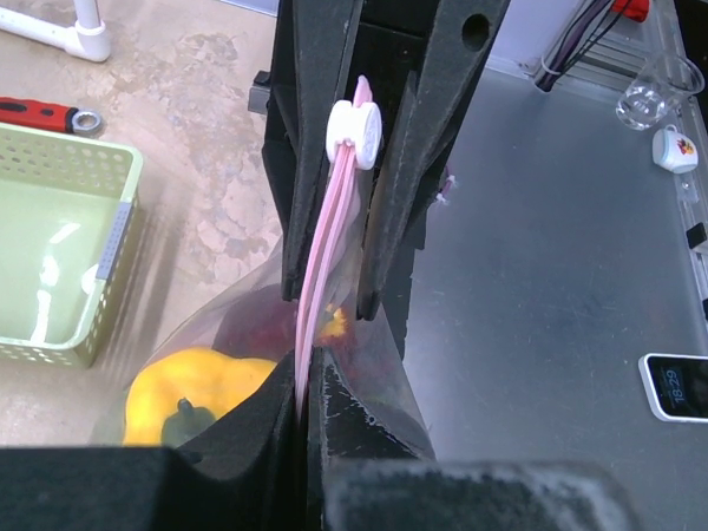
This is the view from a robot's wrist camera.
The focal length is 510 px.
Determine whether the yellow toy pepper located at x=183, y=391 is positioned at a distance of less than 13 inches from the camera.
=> yep
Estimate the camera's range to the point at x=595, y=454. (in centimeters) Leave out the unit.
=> 53.5
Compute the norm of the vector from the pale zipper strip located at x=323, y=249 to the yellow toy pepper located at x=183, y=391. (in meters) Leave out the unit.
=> 0.103
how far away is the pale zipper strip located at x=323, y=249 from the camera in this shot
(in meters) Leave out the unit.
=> 0.121
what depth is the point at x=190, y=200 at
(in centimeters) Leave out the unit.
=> 56.8
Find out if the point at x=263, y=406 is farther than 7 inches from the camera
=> nope
